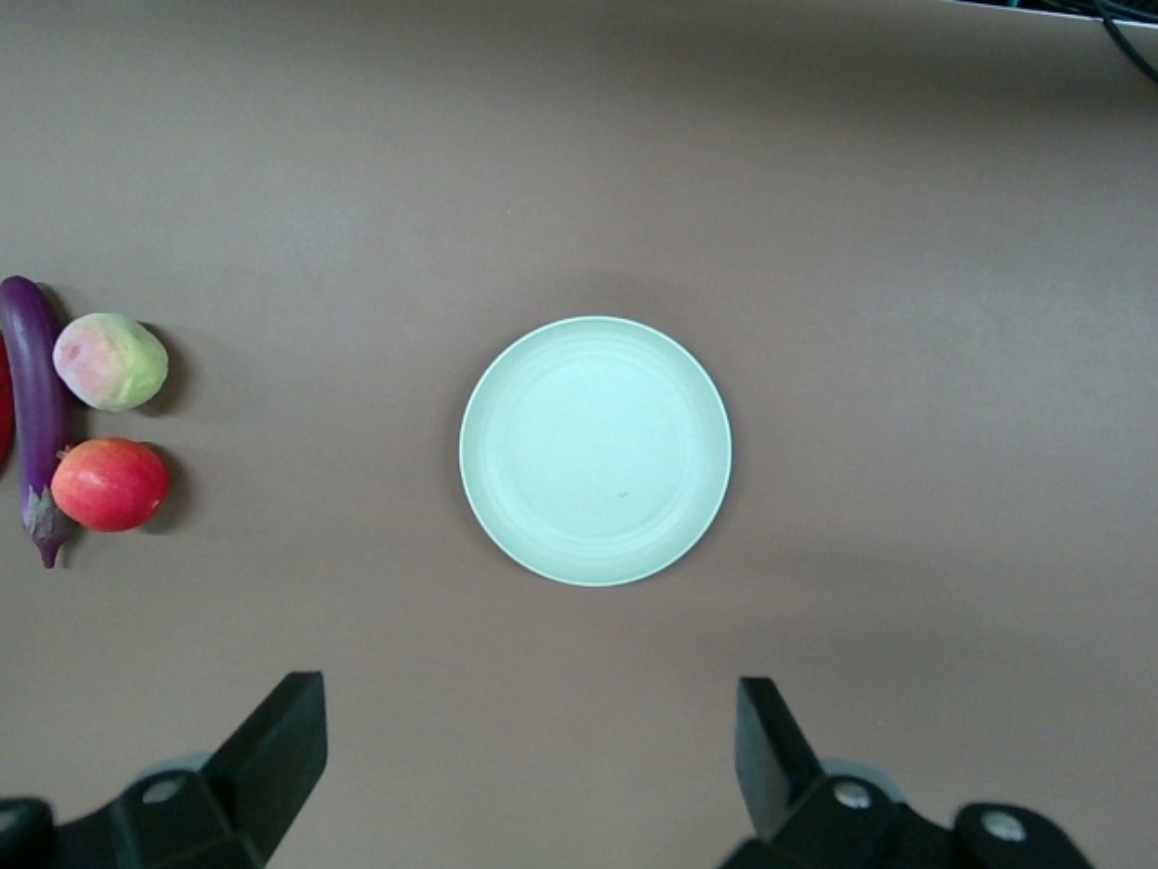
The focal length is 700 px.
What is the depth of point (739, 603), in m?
0.613
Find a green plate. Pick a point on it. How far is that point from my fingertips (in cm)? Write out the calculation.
Where the fingertips would meet: at (537, 692), depth ≈ 16.4 cm
Green plate: at (597, 439), depth ≈ 59.5 cm
Forward = object depth − fingertip depth = 59.5 − 16.4 = 43.1 cm
Right of the fingertips ≈ 2.3 cm
Down from the fingertips ≈ -5.8 cm
Total distance = √(forward² + right² + down²) = √(43.1² + 2.3² + (-5.8)²) = 43.5 cm
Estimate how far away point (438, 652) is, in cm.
62.4
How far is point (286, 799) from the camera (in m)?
0.130
